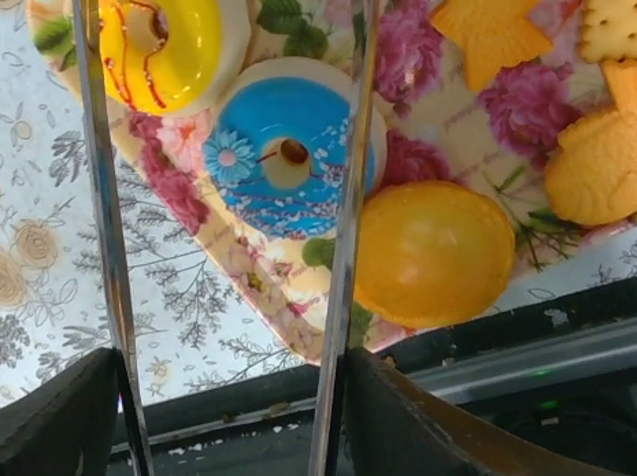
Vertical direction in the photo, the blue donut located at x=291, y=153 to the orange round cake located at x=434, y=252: down.
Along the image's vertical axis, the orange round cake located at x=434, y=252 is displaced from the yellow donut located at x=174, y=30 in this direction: down.
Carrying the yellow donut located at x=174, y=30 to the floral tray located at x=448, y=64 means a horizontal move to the right in the frame.
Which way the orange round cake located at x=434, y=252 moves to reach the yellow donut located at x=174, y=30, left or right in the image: left.
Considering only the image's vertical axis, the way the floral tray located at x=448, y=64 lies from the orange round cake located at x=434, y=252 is up.
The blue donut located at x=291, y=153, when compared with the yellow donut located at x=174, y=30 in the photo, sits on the right.
